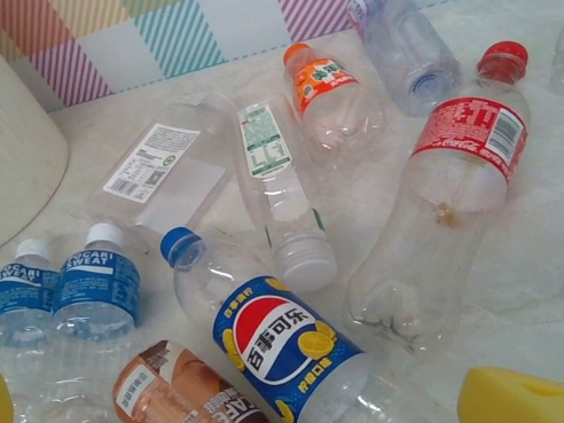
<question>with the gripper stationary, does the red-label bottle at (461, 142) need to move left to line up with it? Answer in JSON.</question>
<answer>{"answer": true}</answer>
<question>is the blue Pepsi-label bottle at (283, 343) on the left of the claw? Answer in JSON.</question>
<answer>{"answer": false}</answer>
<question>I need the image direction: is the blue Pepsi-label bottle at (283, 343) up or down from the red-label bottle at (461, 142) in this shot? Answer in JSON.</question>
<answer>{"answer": "down"}</answer>
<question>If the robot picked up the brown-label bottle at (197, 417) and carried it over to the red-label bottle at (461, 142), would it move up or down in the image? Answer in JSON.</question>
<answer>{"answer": "up"}</answer>
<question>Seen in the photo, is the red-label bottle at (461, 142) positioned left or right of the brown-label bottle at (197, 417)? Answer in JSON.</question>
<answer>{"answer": "right"}</answer>
